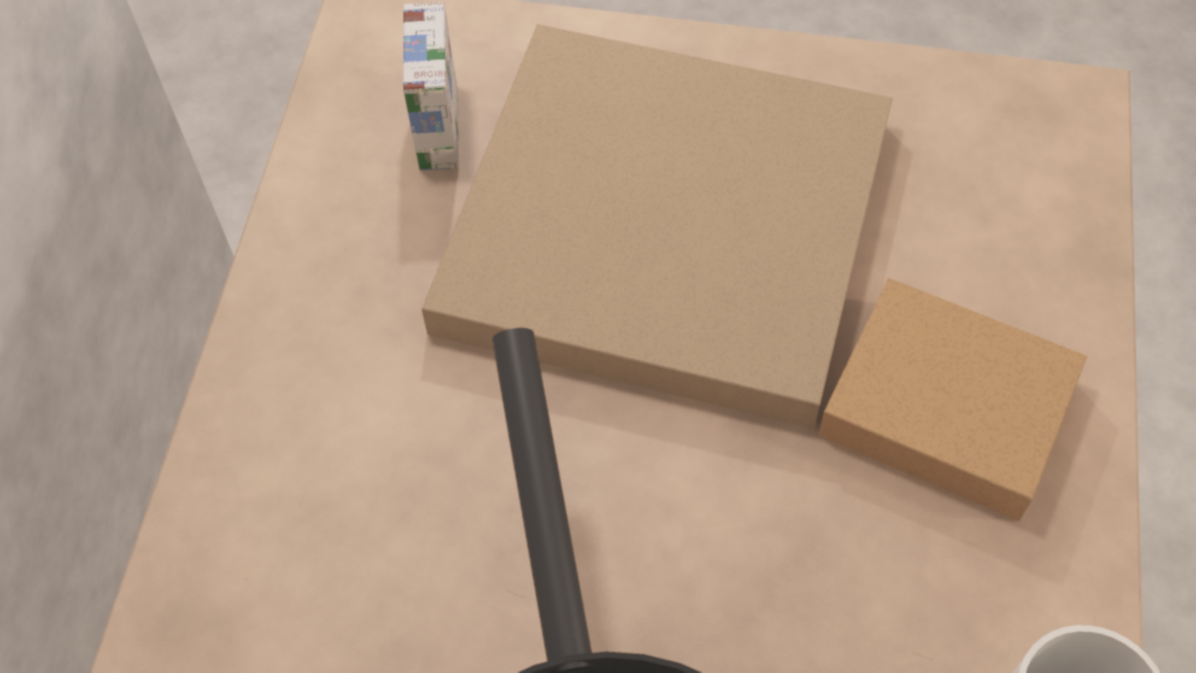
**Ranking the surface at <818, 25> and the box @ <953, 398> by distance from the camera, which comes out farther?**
the surface at <818, 25>

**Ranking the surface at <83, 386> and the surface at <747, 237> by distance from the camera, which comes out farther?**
the surface at <83, 386>

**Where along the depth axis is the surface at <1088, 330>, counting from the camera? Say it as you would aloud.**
nine hundred five millimetres

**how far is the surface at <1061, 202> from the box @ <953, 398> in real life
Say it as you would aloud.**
one hundred eighty-eight millimetres

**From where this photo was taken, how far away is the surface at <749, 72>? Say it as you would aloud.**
nine hundred seventy-two millimetres

